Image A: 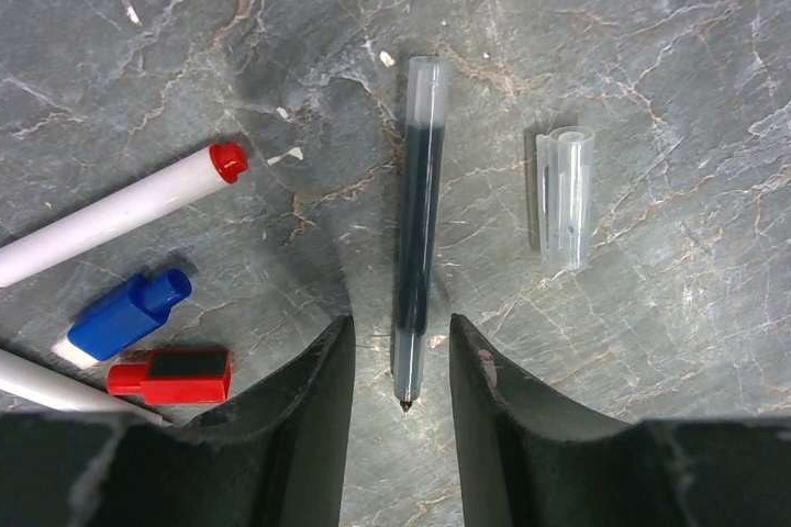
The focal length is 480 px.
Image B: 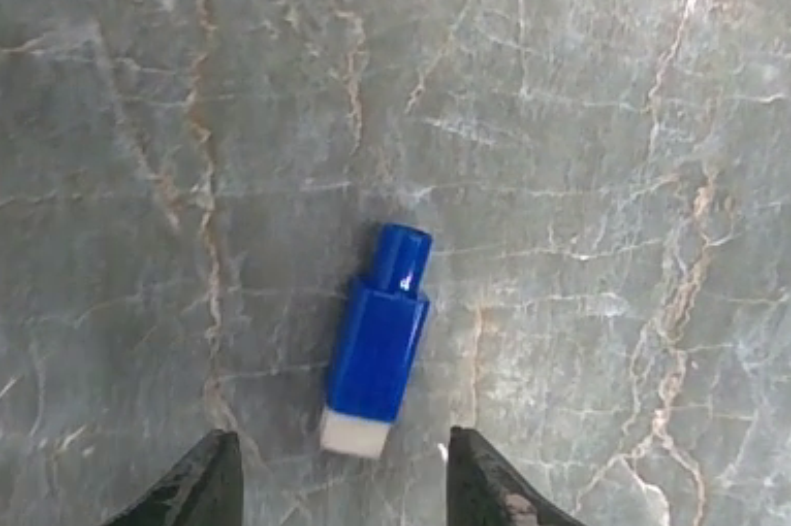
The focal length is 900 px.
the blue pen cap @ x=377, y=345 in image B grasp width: 0.014 metres.
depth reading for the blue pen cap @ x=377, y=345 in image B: 0.152 metres.
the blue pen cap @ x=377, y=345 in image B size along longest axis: 0.042 metres.
